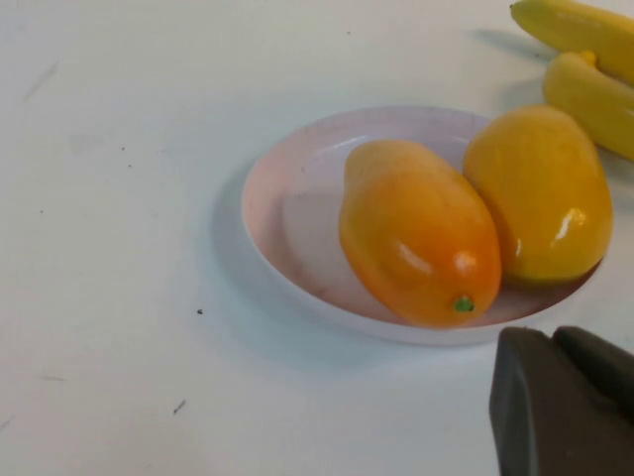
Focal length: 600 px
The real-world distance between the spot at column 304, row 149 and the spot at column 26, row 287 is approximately 7 in.
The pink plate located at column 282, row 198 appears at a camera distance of 13 in.
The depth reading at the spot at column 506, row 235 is 10 in.
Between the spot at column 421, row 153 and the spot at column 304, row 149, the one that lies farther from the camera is the spot at column 304, row 149.
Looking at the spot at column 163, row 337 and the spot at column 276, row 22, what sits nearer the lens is the spot at column 163, row 337.
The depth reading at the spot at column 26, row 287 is 12 in.
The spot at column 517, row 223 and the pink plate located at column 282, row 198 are 5 in apart.
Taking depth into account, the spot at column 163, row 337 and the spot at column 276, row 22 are 14 in apart.
